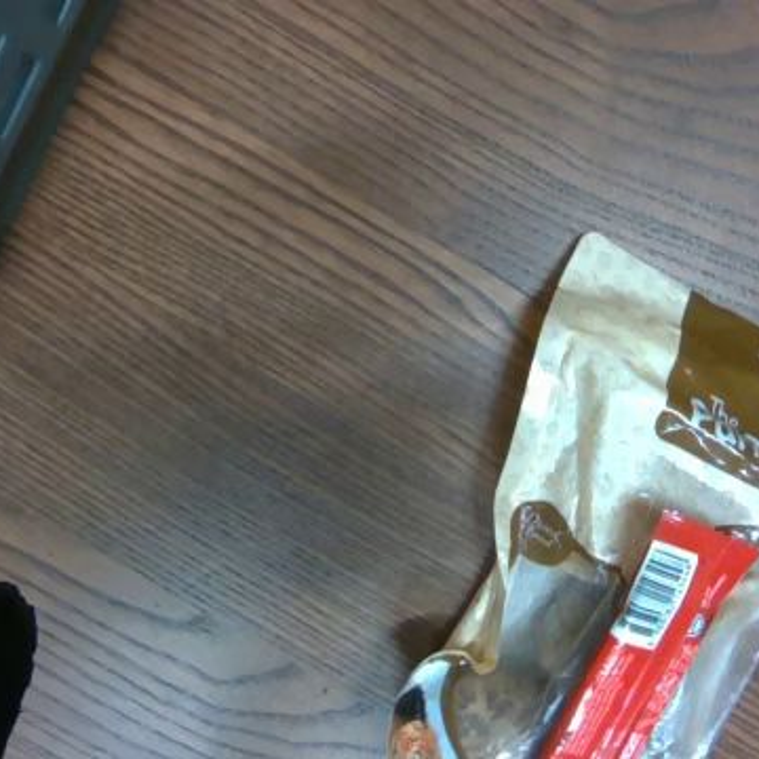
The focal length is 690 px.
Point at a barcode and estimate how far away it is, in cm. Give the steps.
Location: (669, 566)
Edge pixels: (633, 644), (678, 549)
Size in the image = √((678 − 633)² + (644 − 549)²) = 105 px
Physical size ≈ 3.2 cm
Depth = focal length × physical size / size in the image = 690 × 3.2 / 105 = 21.0 cm
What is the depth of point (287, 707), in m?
0.261
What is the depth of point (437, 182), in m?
0.241
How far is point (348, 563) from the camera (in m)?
0.255
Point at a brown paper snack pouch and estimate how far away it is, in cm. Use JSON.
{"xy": [686, 418], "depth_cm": 21.2}
